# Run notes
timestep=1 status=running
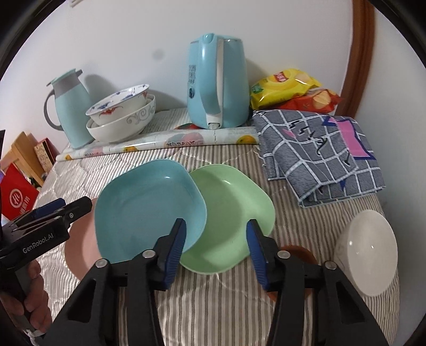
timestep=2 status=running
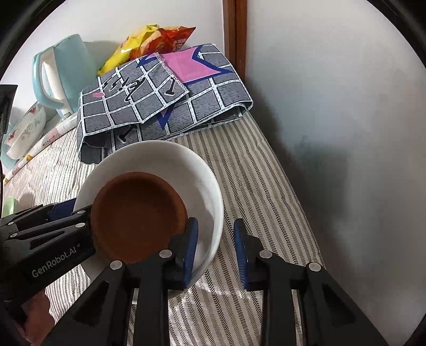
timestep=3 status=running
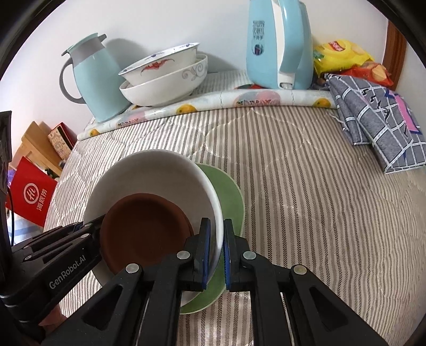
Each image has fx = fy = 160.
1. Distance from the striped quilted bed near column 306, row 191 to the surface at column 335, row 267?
Just about 9.6 cm.
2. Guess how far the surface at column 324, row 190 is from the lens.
16.9 cm from the camera.
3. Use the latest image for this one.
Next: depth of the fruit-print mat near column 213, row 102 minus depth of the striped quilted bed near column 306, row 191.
Something like 8.3 cm.
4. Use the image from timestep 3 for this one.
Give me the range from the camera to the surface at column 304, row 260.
It's roughly 13.6 cm from the lens.
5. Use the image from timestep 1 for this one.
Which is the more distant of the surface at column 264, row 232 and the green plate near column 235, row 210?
The green plate near column 235, row 210 sits farther back.
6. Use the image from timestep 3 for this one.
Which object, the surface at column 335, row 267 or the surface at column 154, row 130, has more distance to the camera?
Probably the surface at column 154, row 130.
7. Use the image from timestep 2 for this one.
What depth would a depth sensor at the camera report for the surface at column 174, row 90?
It's 19.8 cm away.
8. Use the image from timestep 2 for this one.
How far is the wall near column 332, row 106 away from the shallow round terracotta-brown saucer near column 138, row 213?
roughly 28.2 cm
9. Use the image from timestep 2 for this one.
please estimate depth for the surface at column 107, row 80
I'd say 19.3 cm.
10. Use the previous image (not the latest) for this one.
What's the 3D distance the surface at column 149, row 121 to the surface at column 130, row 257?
My estimate is 17.8 cm.
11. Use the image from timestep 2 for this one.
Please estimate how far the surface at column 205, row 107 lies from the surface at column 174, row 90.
About 5.7 cm, straight-line.
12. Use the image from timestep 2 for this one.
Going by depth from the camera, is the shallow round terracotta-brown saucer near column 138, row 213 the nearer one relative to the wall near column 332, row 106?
yes
